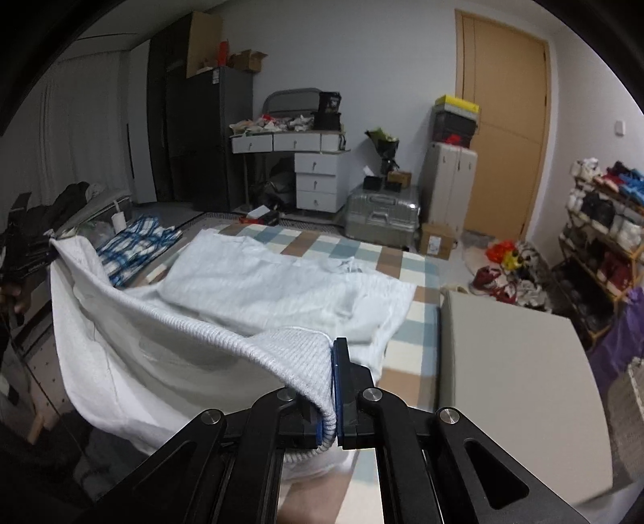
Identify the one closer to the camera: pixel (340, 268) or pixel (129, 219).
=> pixel (340, 268)
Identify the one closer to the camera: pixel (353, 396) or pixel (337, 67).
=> pixel (353, 396)
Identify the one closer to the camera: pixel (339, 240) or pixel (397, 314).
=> pixel (397, 314)
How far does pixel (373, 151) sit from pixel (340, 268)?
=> about 172.7 centimetres
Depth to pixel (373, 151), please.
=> about 182.7 centimetres
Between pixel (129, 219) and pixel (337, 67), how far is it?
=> about 204.2 centimetres
